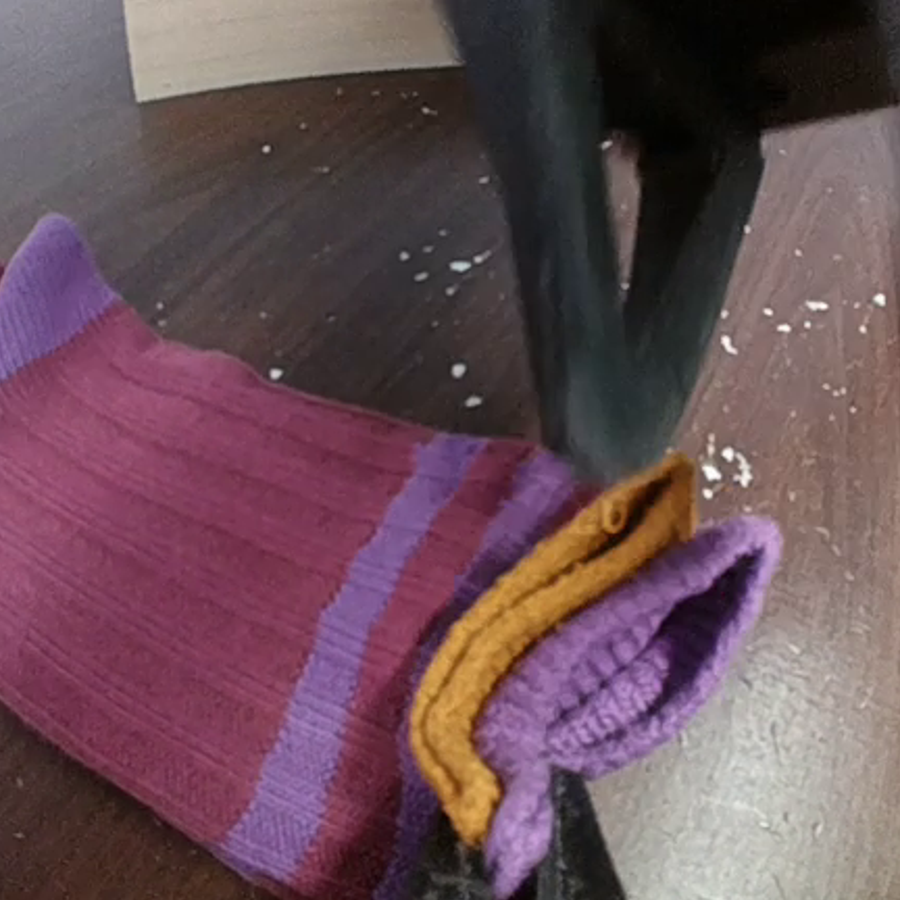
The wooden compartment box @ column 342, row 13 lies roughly 27.8 centimetres from the fingertips.
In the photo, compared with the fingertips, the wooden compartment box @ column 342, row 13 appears higher.
